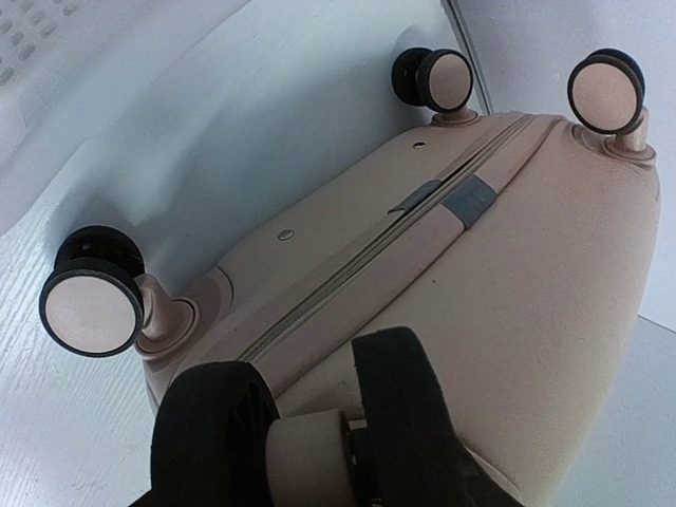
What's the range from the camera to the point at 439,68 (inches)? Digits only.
10
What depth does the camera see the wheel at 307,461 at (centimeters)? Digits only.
7
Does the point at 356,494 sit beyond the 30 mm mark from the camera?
Yep
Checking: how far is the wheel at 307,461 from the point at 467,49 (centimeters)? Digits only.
42
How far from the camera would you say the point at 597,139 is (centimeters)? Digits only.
23
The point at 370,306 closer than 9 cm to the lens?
Nope
